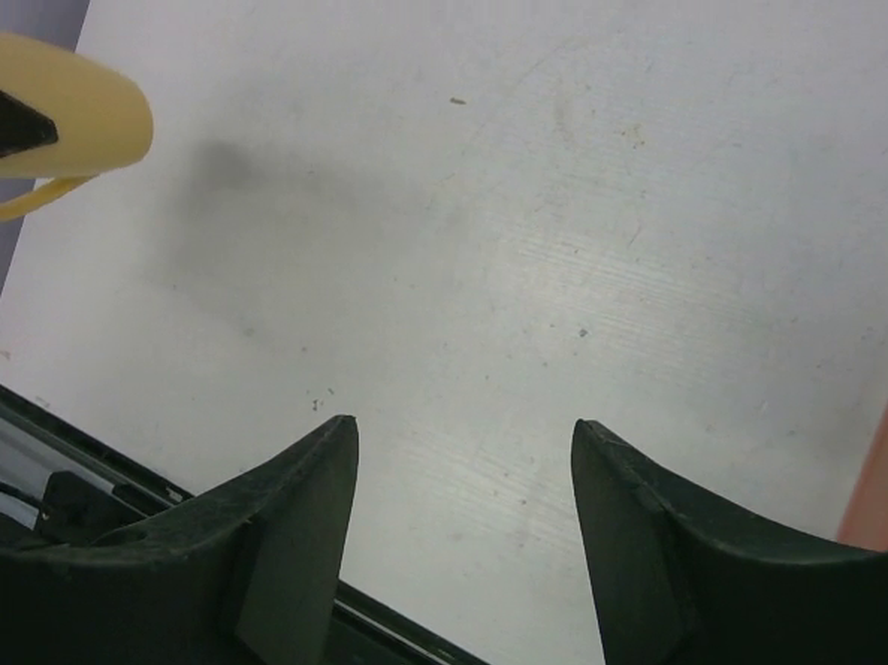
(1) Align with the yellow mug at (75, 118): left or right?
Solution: left
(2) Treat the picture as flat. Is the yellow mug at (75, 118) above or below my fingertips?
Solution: Above.
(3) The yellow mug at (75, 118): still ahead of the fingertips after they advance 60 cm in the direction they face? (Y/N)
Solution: N.
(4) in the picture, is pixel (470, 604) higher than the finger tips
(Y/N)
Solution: N.
